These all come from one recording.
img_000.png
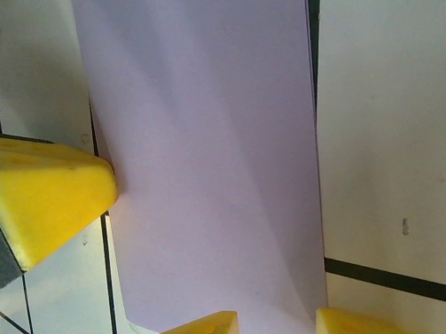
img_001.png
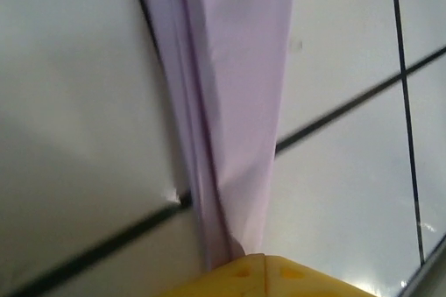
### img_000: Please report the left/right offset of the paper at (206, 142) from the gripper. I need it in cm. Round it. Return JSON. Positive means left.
{"left_cm": 2}

